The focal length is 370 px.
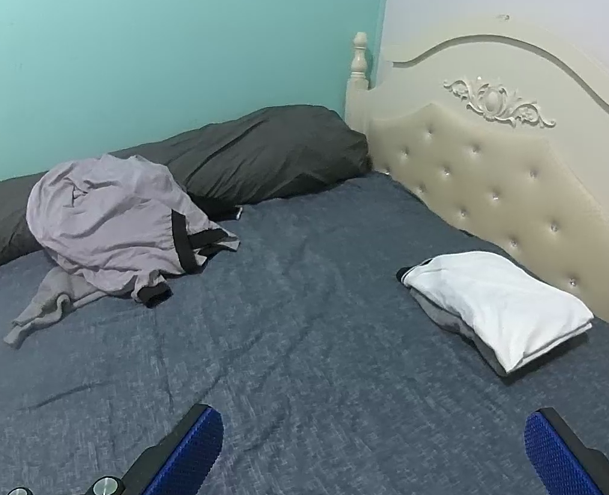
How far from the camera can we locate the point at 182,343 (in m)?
0.629

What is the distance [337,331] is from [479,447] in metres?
0.325

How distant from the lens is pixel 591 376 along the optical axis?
47.4 centimetres

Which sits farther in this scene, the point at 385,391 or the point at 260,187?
the point at 260,187

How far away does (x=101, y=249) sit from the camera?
0.783m

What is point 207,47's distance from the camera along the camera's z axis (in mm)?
1074

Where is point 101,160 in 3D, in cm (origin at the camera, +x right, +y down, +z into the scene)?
(-58.9, -26.2, 93.5)

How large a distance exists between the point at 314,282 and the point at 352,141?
0.619m

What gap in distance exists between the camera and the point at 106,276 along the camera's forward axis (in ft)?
2.501

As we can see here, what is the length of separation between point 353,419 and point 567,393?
0.361 m

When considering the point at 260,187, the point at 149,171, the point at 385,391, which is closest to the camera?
the point at 385,391

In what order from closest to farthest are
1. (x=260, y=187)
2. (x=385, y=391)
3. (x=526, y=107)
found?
(x=385, y=391) → (x=526, y=107) → (x=260, y=187)

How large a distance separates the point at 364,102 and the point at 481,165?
547 mm

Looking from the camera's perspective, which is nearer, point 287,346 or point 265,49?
point 287,346

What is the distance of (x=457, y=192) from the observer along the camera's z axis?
0.986 metres

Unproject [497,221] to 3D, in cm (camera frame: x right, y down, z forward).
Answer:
(49.8, -8.0, 87.5)

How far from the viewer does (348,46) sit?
125.8cm

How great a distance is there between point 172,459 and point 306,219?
0.990 metres

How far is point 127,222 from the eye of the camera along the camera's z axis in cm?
83.1

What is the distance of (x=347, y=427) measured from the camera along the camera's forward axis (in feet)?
1.552

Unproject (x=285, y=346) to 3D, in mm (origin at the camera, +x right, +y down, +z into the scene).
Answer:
(-36, 170, 628)

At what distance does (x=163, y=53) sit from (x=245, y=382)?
1.029 m

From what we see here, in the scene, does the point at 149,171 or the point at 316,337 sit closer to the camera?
the point at 316,337
